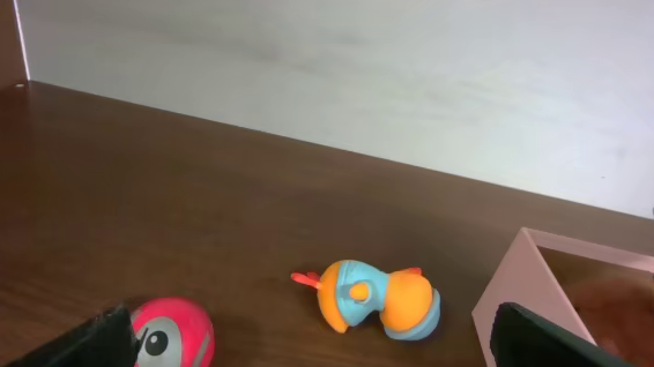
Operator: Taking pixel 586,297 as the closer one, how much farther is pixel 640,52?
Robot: 205 mm
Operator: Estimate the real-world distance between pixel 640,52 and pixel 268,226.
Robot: 548 mm
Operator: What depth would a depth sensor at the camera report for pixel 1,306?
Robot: 261 mm
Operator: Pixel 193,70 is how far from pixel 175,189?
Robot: 247 mm
